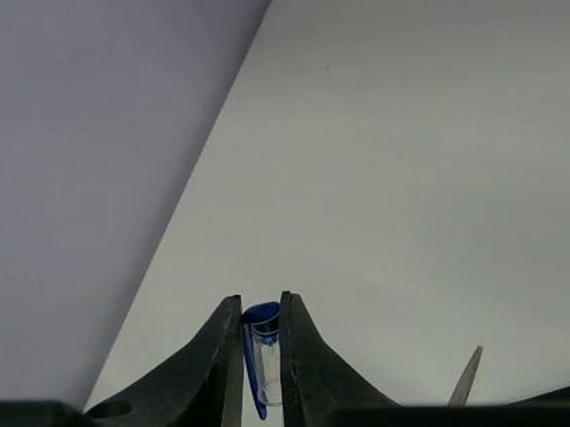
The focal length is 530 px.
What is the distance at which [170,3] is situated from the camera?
27.71 inches

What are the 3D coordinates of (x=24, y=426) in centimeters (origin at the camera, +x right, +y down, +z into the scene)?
(-1.6, 1.3, 3.2)

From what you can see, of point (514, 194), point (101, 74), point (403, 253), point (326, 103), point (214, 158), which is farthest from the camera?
point (214, 158)

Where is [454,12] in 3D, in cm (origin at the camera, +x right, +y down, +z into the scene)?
(16.5, -19.5, 52.6)

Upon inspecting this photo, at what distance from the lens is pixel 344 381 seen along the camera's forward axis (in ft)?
0.281

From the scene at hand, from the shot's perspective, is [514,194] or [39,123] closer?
[514,194]

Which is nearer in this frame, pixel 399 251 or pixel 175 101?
pixel 399 251

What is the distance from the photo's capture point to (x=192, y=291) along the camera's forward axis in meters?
0.616

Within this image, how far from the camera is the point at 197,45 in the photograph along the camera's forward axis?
736mm

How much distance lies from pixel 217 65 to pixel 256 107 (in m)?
0.113

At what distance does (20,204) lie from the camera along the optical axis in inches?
24.13

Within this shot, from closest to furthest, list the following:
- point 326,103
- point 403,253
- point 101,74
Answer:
1. point 403,253
2. point 326,103
3. point 101,74

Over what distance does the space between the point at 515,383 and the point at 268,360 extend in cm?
25.5

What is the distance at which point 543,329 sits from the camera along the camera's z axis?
0.344 meters

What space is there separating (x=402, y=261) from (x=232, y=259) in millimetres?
218

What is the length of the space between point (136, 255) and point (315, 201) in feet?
0.964

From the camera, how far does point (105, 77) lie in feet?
2.168

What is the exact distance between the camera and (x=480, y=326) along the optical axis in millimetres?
373

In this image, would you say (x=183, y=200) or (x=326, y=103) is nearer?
(x=326, y=103)

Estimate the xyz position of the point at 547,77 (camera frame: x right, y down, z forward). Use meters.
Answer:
(0.208, -0.108, 0.425)

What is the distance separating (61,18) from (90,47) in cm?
4.4

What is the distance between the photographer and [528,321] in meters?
0.353

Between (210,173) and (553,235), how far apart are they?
0.441 metres
